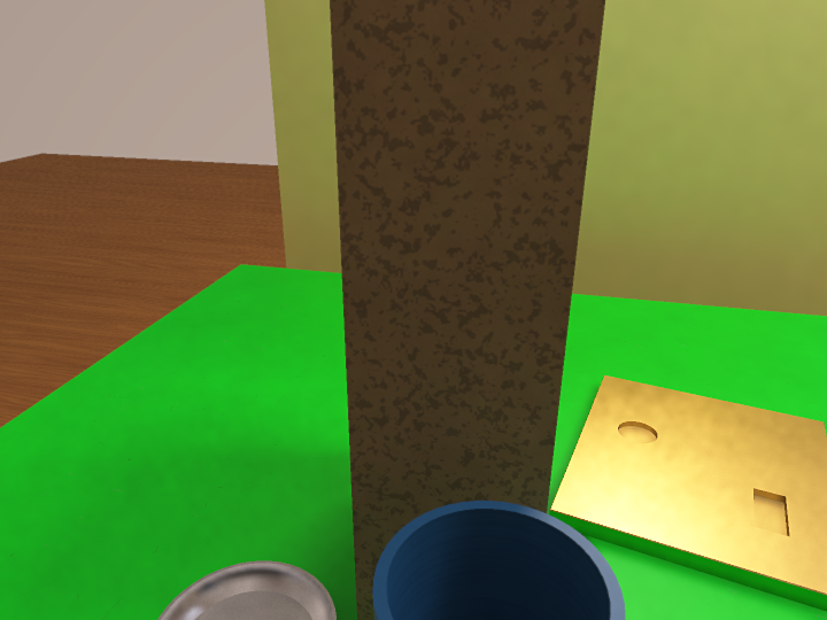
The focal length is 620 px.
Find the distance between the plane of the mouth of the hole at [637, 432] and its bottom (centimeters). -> 0.4 centimetres
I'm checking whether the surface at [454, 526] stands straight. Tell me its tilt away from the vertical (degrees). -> 1°
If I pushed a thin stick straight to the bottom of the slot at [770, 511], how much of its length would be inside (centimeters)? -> 0.4 centimetres
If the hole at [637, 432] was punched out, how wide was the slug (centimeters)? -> 2.4 centimetres
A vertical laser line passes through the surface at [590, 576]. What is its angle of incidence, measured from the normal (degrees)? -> 89°
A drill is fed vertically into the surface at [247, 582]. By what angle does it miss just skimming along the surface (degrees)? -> 51°
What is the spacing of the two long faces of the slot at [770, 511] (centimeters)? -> 1.6 centimetres
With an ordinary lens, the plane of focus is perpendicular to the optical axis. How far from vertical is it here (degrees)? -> 24°
